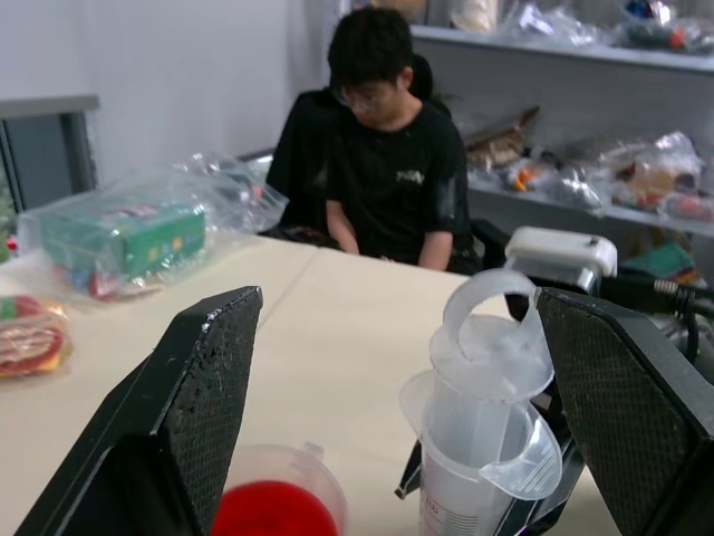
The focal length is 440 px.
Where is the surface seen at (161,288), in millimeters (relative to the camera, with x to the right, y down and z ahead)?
(-255, 19, 564)

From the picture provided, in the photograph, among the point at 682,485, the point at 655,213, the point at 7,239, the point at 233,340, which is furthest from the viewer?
the point at 655,213

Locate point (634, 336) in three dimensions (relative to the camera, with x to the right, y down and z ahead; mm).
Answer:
(45, 10, 71)

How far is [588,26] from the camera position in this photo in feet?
4.256

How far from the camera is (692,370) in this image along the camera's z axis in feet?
0.216

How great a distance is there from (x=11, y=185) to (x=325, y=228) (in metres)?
0.721

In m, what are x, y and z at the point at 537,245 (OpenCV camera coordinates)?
(0.080, -0.013, 0.196)

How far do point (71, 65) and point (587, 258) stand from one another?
0.989 metres

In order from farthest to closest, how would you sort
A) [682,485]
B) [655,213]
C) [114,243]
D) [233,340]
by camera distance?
[655,213], [114,243], [233,340], [682,485]

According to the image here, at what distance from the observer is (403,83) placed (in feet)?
3.273

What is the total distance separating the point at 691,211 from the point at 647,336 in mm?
1626

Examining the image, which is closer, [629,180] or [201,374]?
[201,374]

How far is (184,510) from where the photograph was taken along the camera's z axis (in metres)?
0.063

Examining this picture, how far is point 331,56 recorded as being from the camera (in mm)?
966

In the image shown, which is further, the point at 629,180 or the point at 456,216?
the point at 629,180

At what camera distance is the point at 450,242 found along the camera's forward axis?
1.123 m

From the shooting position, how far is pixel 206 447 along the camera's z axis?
69 millimetres

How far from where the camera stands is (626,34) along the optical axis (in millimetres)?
1261

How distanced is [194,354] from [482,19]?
1.587 m

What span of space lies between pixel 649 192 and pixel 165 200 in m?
1.434

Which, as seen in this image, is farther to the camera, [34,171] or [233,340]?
[34,171]

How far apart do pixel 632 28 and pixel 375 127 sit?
2.754 ft

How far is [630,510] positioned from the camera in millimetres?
69
